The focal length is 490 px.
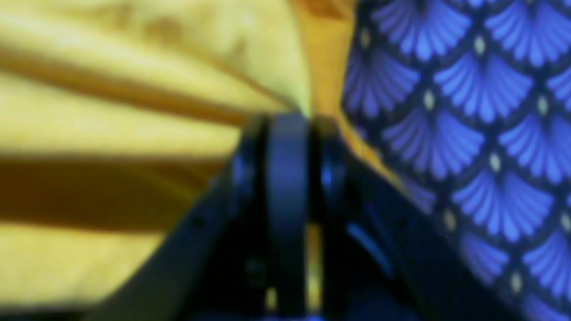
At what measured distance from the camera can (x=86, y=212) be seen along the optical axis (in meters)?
0.133

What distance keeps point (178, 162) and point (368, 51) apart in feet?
0.238

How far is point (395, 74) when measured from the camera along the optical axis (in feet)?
0.519

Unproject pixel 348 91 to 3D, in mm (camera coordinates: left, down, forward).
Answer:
(-20, -22, 157)

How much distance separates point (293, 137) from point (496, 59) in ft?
0.320

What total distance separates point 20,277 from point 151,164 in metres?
0.045

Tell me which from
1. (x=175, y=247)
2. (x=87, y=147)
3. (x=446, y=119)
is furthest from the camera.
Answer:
(x=446, y=119)

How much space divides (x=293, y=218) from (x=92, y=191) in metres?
0.066

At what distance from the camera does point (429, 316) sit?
0.062 metres

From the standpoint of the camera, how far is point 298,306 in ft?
0.316

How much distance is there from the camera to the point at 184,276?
7.1cm

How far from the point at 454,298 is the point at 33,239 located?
112mm

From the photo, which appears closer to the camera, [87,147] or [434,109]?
[87,147]

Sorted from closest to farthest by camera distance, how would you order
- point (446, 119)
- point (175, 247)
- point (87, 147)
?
point (175, 247) < point (87, 147) < point (446, 119)

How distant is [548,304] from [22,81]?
0.167 metres

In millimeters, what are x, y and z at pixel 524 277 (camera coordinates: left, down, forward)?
(-76, 37, 150)

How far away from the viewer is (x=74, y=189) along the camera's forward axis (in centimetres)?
13.1

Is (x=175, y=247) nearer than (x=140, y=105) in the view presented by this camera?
Yes

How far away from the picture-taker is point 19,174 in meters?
0.128

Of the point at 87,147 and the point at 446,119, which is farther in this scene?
the point at 446,119

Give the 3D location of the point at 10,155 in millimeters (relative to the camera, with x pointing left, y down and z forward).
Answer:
(69, -1, 126)

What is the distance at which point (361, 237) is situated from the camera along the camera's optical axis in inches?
3.25

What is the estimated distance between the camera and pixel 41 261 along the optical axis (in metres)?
0.130
